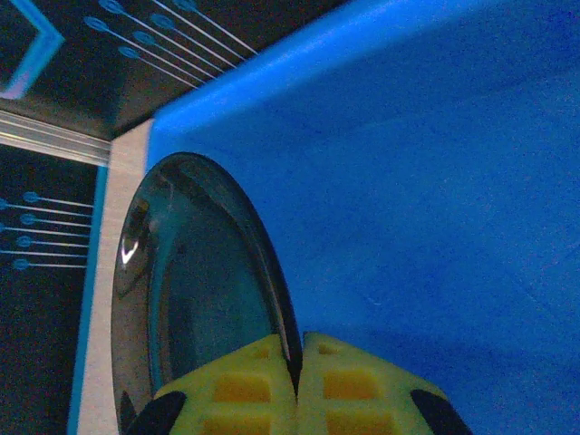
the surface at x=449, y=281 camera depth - 197 millimetres
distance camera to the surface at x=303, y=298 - 265 millimetres
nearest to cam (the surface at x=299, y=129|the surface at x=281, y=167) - the surface at x=299, y=129
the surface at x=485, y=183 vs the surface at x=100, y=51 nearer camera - the surface at x=485, y=183
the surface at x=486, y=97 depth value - 195 millimetres
